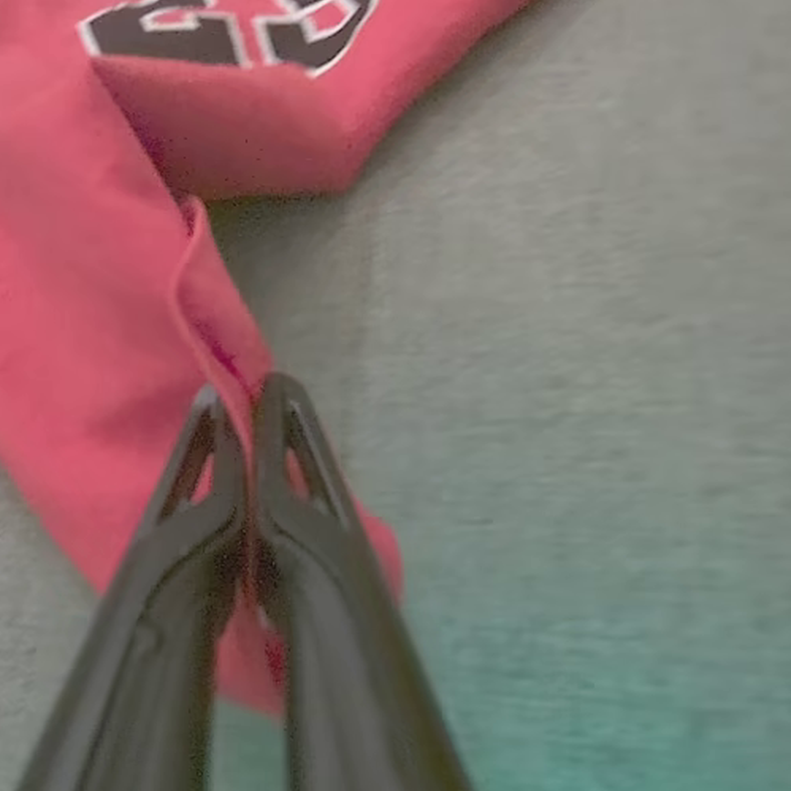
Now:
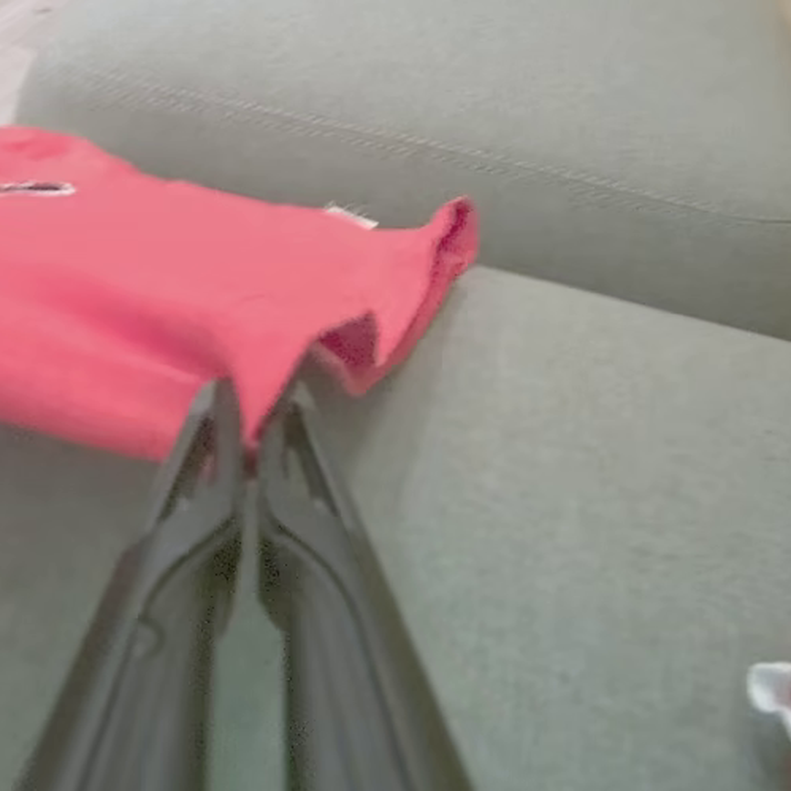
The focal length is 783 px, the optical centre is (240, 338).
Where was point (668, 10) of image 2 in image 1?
out of view
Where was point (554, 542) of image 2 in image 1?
out of view
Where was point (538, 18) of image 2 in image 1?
out of view
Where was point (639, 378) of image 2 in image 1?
out of view
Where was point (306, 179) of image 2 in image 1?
out of view
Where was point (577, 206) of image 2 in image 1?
out of view
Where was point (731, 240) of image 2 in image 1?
out of view
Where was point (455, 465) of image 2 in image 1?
out of view
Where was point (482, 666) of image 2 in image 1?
out of view
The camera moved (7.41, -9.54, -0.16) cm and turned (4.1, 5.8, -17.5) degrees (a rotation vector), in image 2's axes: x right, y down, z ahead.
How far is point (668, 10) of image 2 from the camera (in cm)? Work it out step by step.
Match in image 1: out of view, so can't triangulate
Depth by eye ≈ 57.8 cm
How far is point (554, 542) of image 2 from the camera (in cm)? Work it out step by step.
Match in image 1: out of view, so can't triangulate
Depth by eye ≈ 22.5 cm
